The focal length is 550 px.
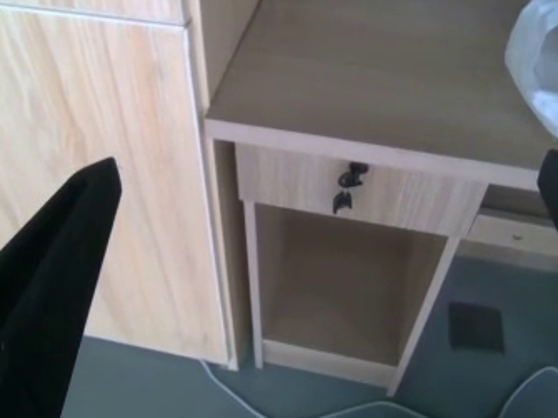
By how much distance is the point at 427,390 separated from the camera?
1.089 m

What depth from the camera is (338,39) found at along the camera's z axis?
0.698 m

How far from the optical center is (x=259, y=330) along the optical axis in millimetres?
989

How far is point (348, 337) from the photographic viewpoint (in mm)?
1041

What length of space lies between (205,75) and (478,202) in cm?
33.8

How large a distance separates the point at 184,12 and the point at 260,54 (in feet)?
0.570

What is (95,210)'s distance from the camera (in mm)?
117

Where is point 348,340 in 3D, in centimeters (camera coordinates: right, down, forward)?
(13.2, 24.8, 103.6)

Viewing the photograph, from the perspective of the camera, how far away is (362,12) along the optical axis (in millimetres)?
733

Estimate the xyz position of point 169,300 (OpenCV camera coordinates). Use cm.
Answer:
(-18.2, 15.3, 91.2)

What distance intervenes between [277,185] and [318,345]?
0.464 metres

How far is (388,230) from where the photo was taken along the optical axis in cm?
118.2

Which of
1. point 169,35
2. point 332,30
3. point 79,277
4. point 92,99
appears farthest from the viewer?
point 332,30

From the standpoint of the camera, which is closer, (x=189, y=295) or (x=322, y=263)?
(x=189, y=295)

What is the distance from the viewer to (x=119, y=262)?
0.852 meters

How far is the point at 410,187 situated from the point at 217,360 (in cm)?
58.0

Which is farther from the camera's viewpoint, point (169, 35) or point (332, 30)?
point (332, 30)

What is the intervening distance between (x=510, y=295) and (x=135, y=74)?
0.970 m

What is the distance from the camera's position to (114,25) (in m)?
0.535

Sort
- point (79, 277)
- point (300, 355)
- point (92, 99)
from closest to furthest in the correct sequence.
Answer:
point (79, 277) < point (92, 99) < point (300, 355)

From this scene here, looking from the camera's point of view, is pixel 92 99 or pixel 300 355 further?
pixel 300 355

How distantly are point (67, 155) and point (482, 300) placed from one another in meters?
0.912

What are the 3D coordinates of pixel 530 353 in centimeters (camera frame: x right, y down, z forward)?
(51.7, 29.8, 113.3)
